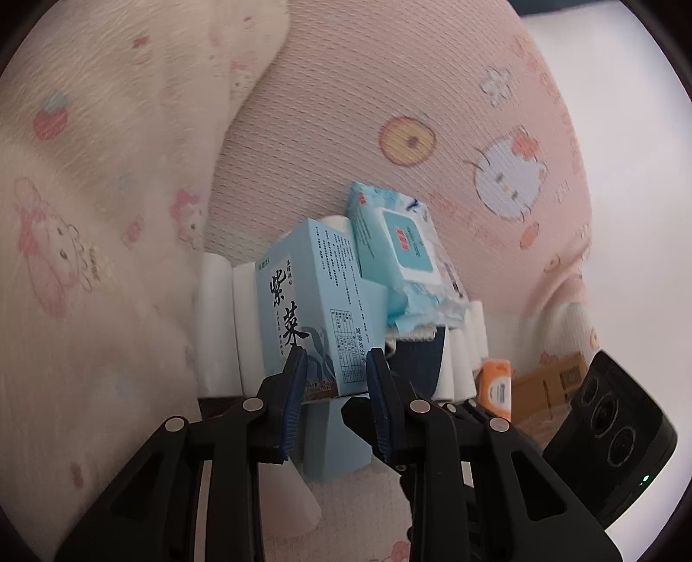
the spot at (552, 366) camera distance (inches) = 12.0
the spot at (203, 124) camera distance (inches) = 4.5
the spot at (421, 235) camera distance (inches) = 11.0
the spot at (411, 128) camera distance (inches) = 9.8
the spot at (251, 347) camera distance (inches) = 6.6
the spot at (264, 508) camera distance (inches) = 4.6
